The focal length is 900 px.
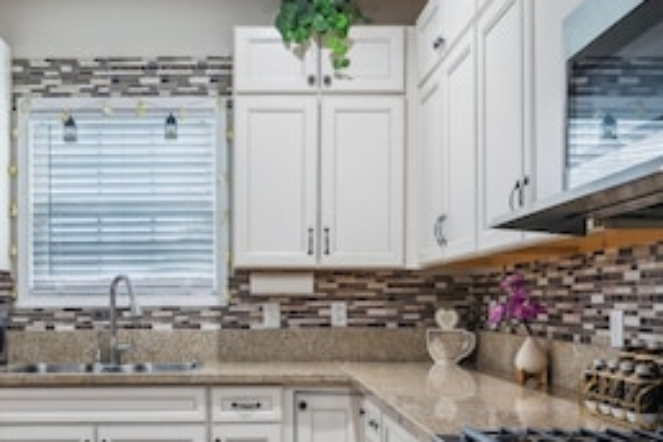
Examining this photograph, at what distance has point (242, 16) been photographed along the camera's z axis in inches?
164

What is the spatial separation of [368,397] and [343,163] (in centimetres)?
116

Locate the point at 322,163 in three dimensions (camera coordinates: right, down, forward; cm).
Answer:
(-5, -23, 382)

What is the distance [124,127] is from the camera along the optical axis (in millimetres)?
4100

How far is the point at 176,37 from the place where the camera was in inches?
163

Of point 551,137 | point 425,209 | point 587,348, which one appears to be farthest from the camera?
point 425,209

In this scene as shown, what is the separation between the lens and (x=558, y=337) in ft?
10.0

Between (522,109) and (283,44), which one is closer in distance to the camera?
(522,109)

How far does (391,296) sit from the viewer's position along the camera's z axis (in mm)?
4054

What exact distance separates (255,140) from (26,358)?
4.63 feet

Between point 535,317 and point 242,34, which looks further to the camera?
point 242,34

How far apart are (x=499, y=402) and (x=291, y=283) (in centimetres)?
157

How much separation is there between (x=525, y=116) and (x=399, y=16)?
1968 mm

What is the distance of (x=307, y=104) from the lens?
3.84 meters

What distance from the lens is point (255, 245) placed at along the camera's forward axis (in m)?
3.78

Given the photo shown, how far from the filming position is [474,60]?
2951mm

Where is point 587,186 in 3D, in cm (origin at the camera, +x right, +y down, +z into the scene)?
(45, -6, 167)

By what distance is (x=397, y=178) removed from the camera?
3830 millimetres

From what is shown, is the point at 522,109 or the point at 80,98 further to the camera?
the point at 80,98

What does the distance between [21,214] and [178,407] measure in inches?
49.6

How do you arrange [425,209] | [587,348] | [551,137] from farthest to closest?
[425,209] → [587,348] → [551,137]

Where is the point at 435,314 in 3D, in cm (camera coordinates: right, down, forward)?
(44, 41, 393)

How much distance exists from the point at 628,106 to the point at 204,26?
2749 millimetres
